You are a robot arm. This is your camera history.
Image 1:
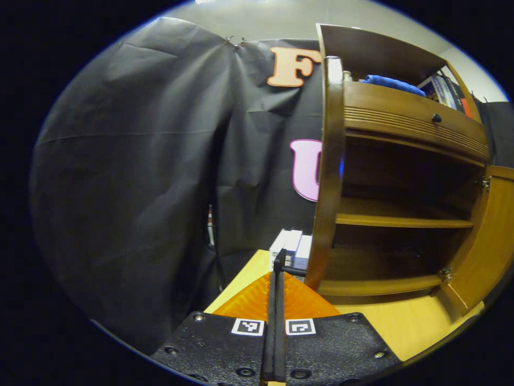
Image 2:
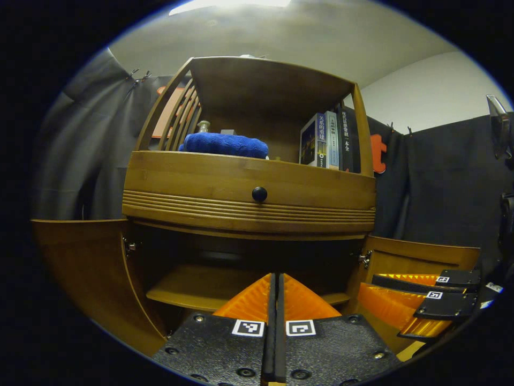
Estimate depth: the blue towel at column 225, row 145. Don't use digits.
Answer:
Three hundred fifteen millimetres
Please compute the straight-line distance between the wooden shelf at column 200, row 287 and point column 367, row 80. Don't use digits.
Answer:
Two thousand four hundred three millimetres
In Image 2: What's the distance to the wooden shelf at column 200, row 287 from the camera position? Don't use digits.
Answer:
Three hundred fifty-one millimetres
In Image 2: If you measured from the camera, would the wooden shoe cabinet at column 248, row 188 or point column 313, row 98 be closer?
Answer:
The wooden shoe cabinet at column 248, row 188
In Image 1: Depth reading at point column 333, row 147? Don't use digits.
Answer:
Two hundred two millimetres
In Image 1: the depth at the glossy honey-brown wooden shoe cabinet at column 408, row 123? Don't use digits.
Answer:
Two hundred two millimetres
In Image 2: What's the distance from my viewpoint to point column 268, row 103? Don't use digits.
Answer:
Five hundred eighty-four millimetres
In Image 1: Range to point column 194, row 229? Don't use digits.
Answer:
Five hundred ninety-one millimetres
